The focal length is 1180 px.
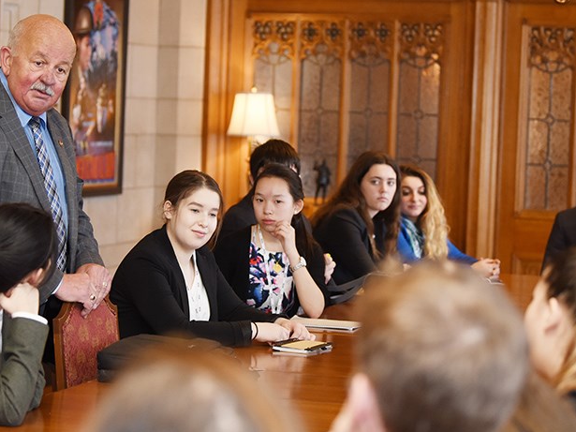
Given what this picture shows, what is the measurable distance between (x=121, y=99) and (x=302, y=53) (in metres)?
1.23

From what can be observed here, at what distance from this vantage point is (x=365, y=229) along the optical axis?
17.6 ft

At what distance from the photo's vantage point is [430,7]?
741cm

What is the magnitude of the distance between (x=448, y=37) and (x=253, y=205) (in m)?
3.21

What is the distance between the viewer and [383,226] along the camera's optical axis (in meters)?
5.54

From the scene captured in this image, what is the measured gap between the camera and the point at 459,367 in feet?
3.93

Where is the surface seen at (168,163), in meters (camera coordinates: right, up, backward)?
(-0.77, 0.34, -7.57)

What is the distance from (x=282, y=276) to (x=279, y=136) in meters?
3.20

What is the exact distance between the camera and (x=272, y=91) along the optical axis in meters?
7.70

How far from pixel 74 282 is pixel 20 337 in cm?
83

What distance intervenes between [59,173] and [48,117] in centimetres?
19

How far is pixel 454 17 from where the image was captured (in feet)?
24.2

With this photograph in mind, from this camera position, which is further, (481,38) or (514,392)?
(481,38)

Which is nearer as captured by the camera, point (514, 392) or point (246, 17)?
point (514, 392)

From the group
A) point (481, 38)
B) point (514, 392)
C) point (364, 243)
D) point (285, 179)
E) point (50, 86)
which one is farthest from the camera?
point (481, 38)

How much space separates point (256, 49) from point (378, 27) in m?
0.81

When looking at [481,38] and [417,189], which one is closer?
[417,189]

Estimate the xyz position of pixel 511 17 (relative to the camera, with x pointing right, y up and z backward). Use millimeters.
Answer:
(1385, 1229, -7301)

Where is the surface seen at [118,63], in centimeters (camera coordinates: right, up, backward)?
(-104, 93, -720)

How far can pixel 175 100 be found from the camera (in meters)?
7.57

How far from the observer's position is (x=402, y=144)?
24.8 feet

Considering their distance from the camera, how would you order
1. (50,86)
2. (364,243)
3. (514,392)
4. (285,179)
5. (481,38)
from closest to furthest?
(514,392) < (50,86) < (285,179) < (364,243) < (481,38)

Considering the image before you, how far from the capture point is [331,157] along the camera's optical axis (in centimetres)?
765
